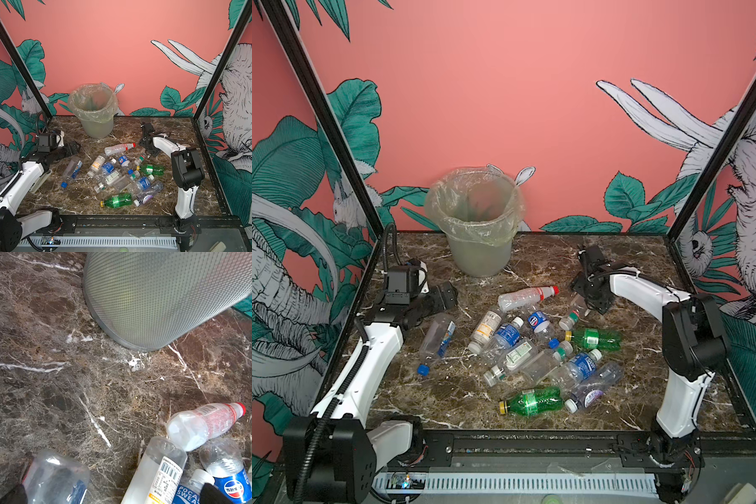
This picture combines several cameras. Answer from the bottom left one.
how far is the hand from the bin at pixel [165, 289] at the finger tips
8 inches from the fingertips.
